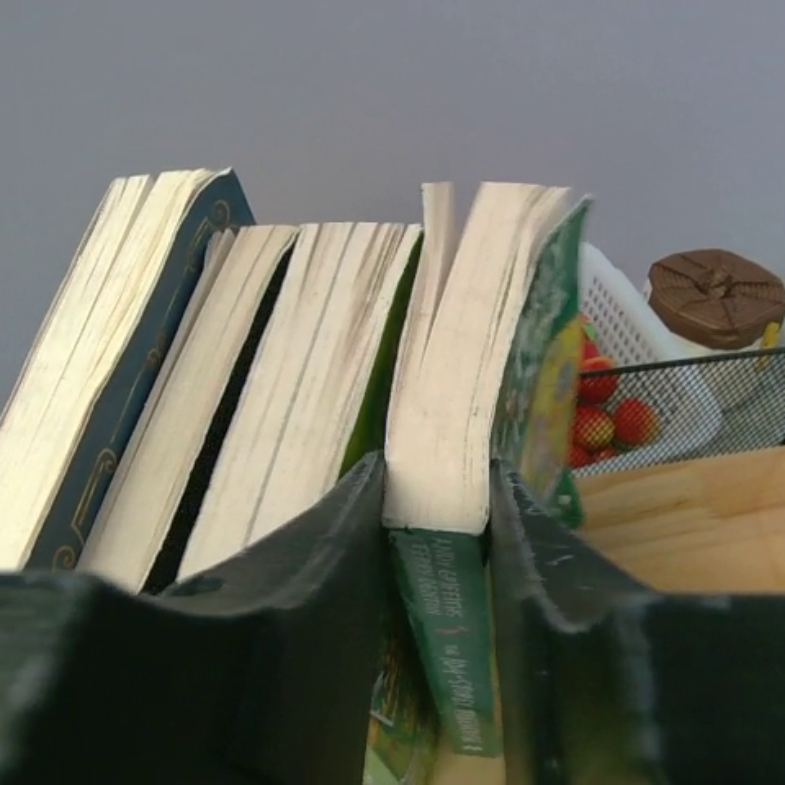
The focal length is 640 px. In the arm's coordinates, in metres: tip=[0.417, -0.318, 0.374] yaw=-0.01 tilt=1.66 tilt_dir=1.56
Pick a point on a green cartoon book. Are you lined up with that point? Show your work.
Green cartoon book: pixel (489, 360)
Spot straight below the gripper: (441, 472)
Gap right in the picture ≈ 0.011 m
Gap up in the picture ≈ 0.022 m
Picture right, in the arm's axes = (cos(yaw), sin(yaw)) = (cos(-0.01), sin(-0.01)) = (1.000, -0.010)
Picture up, in the arm's axes = (-sin(yaw), cos(yaw)) = (0.010, 1.000)
Move = gap right * picture right + gap up * picture up = 0.011 * (1.000, -0.010) + 0.022 * (0.010, 1.000) = (0.011, 0.022) m
Target = tip + move = (0.417, -0.318) + (0.011, 0.022) = (0.428, -0.296) m
Length of the move = sqrt(0.011^2 + 0.022^2) = 0.025 m
Lined up (within 0.02 m)? 0.025 >= 0.02, so no
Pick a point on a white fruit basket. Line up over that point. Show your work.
White fruit basket: pixel (635, 336)
Spot straight below the gripper: (441, 472)
Gap right in the picture ≈ 0.140 m
Gap up in the picture ≈ 0.334 m
Picture right, in the arm's axes = (cos(yaw), sin(yaw)) = (cos(-0.01), sin(-0.01)) = (1.000, -0.010)
Picture up, in the arm's axes = (-sin(yaw), cos(yaw)) = (0.010, 1.000)
Move = gap right * picture right + gap up * picture up = 0.140 * (1.000, -0.010) + 0.334 * (0.010, 1.000) = (0.143, 0.333) m
Target = tip + move = (0.417, -0.318) + (0.143, 0.333) = (0.560, 0.015) m
Length of the move = sqrt(0.143^2 + 0.333^2) = 0.362 m
Already lined up (within 0.02 m)? 0.362 >= 0.02, so no
